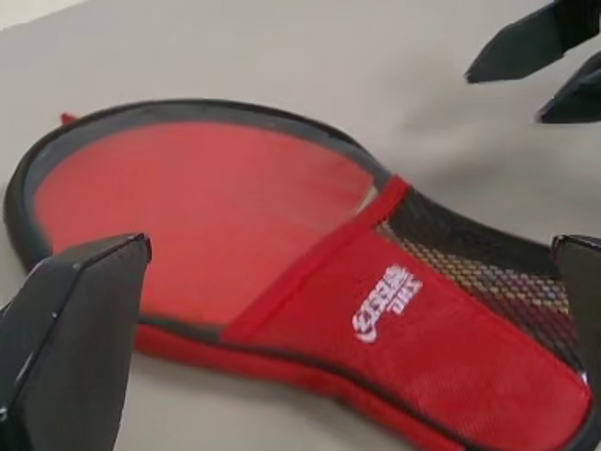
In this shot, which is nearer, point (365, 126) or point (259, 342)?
point (259, 342)

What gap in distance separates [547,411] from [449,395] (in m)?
0.03

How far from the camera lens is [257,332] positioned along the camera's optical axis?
8.58 inches

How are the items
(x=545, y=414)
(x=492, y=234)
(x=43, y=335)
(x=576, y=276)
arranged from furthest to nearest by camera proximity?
(x=492, y=234)
(x=545, y=414)
(x=576, y=276)
(x=43, y=335)

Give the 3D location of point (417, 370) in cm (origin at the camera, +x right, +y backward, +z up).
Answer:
(3.8, -20.6, -4.8)

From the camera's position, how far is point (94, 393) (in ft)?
0.25

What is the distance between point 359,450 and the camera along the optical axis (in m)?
0.20

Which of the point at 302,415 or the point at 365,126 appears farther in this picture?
the point at 365,126

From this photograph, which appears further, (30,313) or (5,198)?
(5,198)

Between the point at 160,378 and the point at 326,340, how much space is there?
0.195 feet

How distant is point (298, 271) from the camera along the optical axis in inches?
9.53

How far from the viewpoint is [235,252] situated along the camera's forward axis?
0.26 meters

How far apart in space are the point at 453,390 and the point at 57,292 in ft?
0.51

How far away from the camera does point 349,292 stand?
0.763 feet

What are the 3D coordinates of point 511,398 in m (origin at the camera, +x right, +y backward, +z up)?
(0.067, -0.198, -0.055)

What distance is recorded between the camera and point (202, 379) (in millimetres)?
217

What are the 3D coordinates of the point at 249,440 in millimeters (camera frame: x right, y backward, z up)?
(-16, -200, -69)

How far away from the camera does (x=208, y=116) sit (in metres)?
0.34

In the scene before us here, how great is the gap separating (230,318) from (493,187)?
172 mm

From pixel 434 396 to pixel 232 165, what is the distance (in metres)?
0.16

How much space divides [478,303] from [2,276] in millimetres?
191

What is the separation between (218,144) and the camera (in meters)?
0.32

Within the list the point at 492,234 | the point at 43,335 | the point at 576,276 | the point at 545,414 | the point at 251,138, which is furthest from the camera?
the point at 251,138
